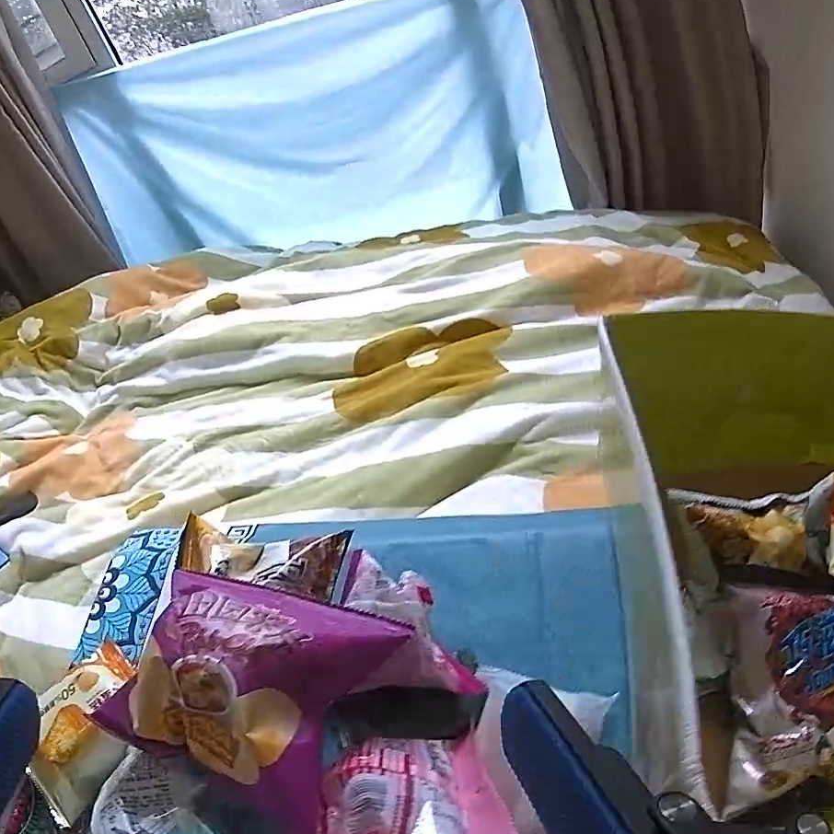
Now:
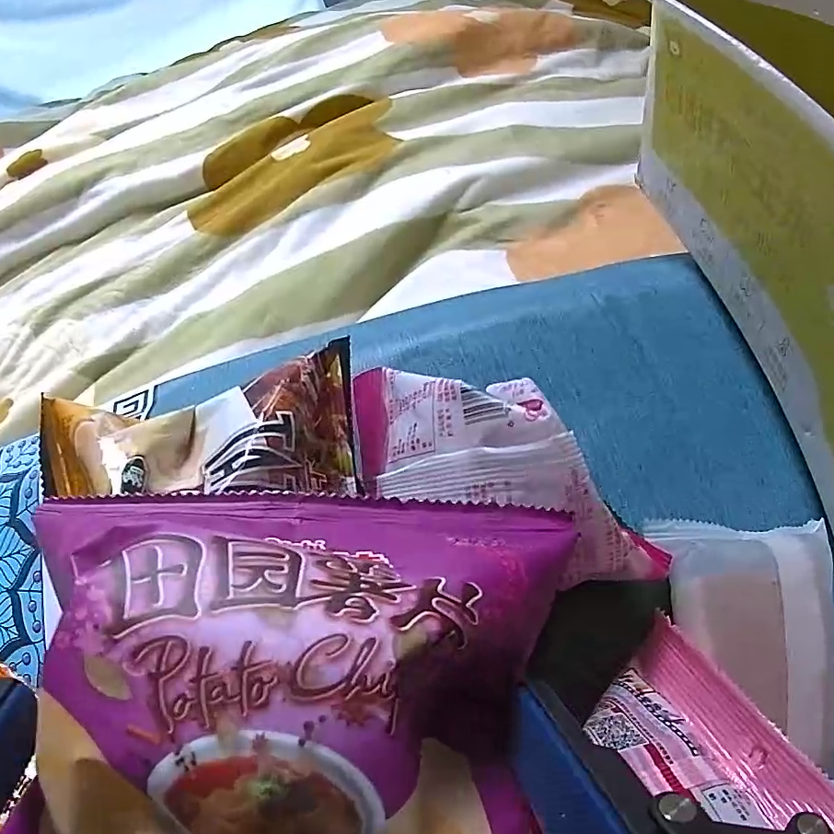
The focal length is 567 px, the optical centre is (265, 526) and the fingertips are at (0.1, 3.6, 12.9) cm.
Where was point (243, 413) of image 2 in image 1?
[284, 554]
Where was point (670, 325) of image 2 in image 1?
[572, 560]
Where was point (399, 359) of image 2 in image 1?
[387, 548]
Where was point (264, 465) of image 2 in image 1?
[283, 581]
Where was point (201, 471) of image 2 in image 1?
[254, 575]
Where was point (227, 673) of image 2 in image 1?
[207, 637]
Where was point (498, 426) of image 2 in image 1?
[384, 592]
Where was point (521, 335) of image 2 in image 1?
[464, 549]
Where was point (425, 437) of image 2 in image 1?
[359, 591]
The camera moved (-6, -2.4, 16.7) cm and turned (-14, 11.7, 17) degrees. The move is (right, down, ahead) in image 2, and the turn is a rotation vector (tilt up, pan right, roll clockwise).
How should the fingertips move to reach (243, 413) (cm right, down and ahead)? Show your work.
Same point in image 1: (284, 554)
Lens distortion: small
Corrected for the turn = (284, 554) rotated by (14, -11.7, -17) degrees = (154, 426)
Parallax in x = 154 − 243 = -89 px
Pixels from centre = 154 − 265 = -111 px
Depth = (focal length × move right − pixels from centre × move ahead) / parallax = (567 × (-6) − (-111) × 16.7) / (-89) = (-3402 − (-1853.7)) / (-89) = -1548.3 / (-89) = 17.4 cm
Right of the camera = (x − centre x) × depth / focal length = (243 − 265) × 17.4 / 567 = -0.7 cm
Down from the camera = (y − centre y) × depth / focal length = (413 − 526) × 17.4 / 567 = -3.5 cm
From the fingertips = (right, down, depth) − fingertips = (-0.7, -3.5, 17.4) − (0.1, 3.6, 12.9) = (-0.8, -7.1, 4.5) cm
Is that point where the fingertips would close? no
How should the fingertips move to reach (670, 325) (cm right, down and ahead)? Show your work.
Same point in image 1: (572, 560)
Lens distortion: too large to triangulate
Estimated depth ≈ 18.8 cm
Right of the camera ≈ 17.6 cm
Down from the camera ≈ -8.7 cm
From the fingertips = (right, down, depth) − fingertips = (17.6, -8.7, 18.8) − (0.1, 3.6, 12.9) = (17.5, -12.3, 5.9) cm
Is that point where the fingertips would close? no
